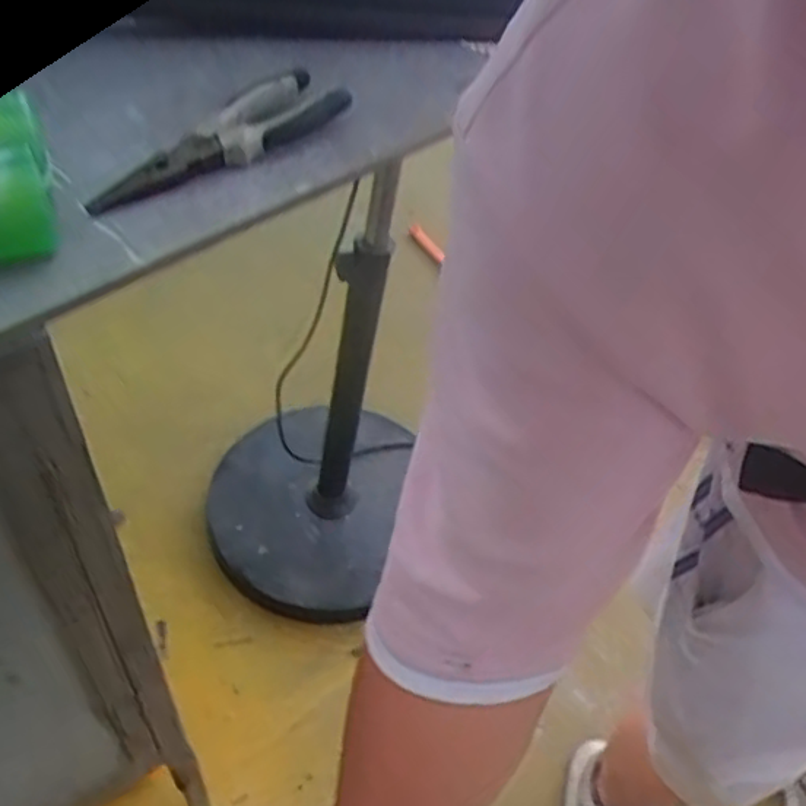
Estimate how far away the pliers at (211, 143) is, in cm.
54.3
